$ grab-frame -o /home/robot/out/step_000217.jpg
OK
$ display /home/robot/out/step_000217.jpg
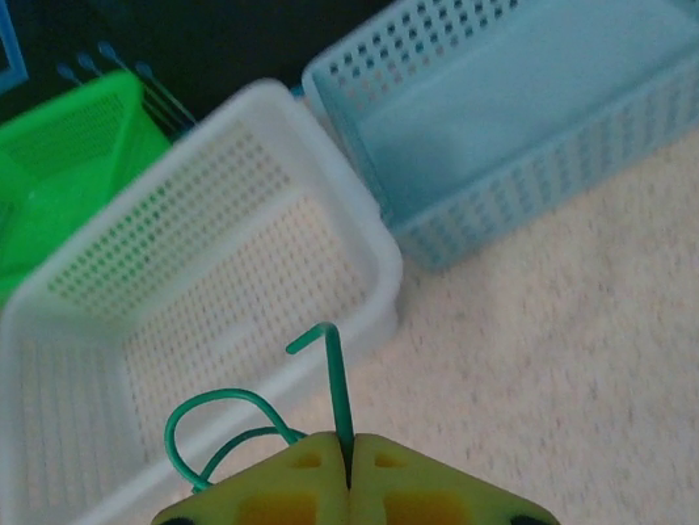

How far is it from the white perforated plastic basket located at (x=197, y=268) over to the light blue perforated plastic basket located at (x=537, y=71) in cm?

36.5

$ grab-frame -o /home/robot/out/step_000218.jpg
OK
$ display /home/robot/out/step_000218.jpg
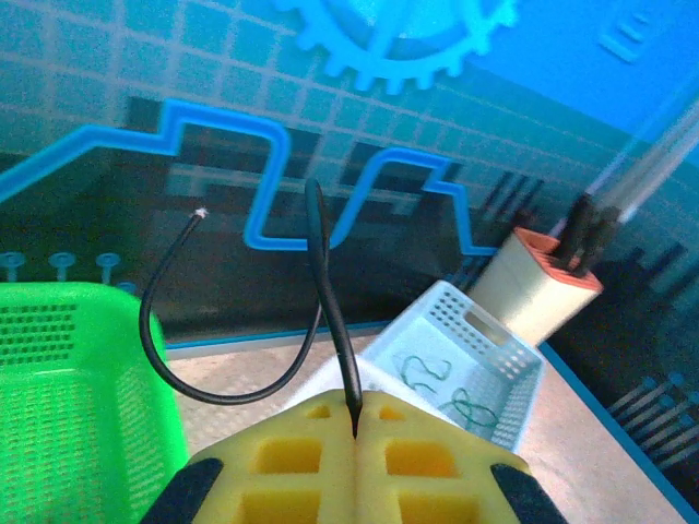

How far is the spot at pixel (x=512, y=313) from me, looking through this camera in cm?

69.1

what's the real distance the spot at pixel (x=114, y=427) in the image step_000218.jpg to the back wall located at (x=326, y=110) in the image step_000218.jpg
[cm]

36.5

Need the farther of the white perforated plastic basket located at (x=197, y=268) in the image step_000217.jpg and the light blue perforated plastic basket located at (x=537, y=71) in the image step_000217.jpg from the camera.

white perforated plastic basket

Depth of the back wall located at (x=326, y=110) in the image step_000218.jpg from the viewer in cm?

40.6

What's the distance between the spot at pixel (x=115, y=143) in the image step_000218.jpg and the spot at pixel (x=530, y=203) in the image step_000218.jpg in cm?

59.3

